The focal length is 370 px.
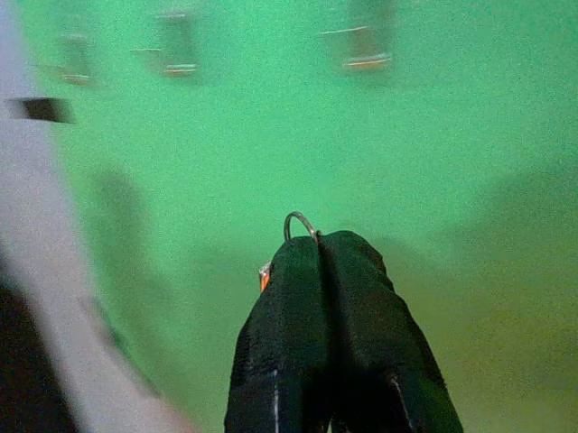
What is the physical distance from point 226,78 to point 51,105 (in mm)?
178

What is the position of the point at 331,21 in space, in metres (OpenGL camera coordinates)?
(0.012, 0.054, -0.103)

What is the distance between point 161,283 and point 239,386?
190mm

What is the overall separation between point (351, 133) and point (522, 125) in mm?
44

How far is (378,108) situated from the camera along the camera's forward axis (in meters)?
0.102

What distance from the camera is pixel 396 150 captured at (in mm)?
102

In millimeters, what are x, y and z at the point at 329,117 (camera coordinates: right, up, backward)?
(12, 29, -113)

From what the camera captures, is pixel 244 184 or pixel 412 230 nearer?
pixel 412 230

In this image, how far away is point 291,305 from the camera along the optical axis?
66mm

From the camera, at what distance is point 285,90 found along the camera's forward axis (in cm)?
12.1

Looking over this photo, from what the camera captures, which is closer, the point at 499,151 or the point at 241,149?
the point at 499,151

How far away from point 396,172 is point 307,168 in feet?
0.104

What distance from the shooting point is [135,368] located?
1.089 feet

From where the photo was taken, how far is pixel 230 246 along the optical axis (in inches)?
6.64

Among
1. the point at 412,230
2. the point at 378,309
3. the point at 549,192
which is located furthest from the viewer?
the point at 412,230

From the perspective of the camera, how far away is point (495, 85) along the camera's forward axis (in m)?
0.084

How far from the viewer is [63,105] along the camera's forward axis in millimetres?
236
